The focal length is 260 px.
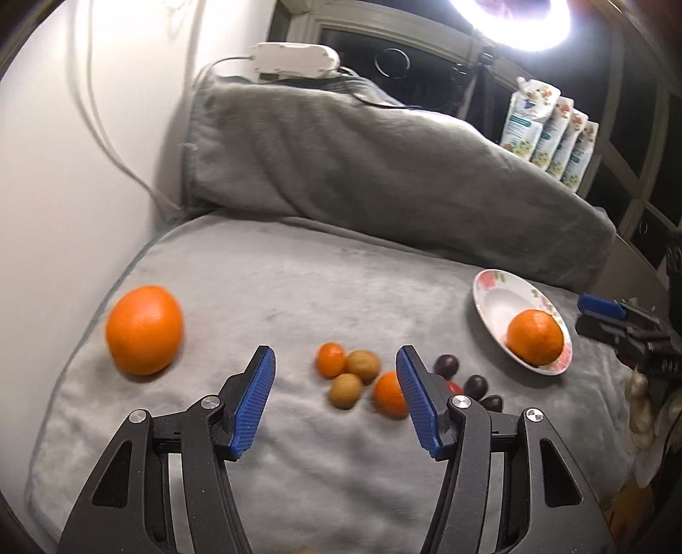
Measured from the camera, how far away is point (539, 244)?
0.365 m

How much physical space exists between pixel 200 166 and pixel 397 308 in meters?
0.296

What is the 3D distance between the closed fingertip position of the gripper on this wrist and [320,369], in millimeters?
81

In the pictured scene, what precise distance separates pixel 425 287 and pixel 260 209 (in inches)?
9.70

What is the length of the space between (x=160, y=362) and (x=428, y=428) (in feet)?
0.604

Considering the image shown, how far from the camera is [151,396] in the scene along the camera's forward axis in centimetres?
15.0

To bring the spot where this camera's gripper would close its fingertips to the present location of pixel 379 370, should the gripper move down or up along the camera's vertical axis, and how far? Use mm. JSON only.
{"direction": "down", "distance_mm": 37}

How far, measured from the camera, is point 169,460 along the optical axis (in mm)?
120

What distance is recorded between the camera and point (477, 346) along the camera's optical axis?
10.14 inches

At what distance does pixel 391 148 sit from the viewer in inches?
11.31

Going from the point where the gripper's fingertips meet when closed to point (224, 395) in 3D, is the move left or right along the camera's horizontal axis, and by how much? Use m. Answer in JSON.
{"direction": "left", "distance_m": 0.039}

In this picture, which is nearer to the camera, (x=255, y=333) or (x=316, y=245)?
(x=255, y=333)

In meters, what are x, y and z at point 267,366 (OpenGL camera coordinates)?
(-0.030, -0.036, -0.108)

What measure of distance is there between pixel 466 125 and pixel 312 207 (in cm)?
25.6

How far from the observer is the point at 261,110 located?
273 mm

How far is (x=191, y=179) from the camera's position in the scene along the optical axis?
27.4cm

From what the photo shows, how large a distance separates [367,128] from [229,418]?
1.039ft

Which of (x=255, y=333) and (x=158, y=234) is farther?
(x=158, y=234)

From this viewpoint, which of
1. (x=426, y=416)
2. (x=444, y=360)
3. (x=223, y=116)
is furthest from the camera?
(x=223, y=116)

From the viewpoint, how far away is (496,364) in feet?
0.789

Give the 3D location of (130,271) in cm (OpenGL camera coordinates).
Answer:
(-24.1, 1.4, -23.8)

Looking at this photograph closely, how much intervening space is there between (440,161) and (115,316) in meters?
0.379

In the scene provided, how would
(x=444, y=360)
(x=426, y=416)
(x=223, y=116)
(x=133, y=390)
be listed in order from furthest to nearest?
(x=223, y=116), (x=444, y=360), (x=133, y=390), (x=426, y=416)

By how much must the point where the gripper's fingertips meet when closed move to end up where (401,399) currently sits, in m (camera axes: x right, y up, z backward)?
(0.047, -0.049, -0.040)

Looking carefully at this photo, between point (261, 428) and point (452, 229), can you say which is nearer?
point (261, 428)

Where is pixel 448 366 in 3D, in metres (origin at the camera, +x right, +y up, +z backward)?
(0.103, -0.076, -0.215)

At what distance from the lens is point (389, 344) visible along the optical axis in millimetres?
242
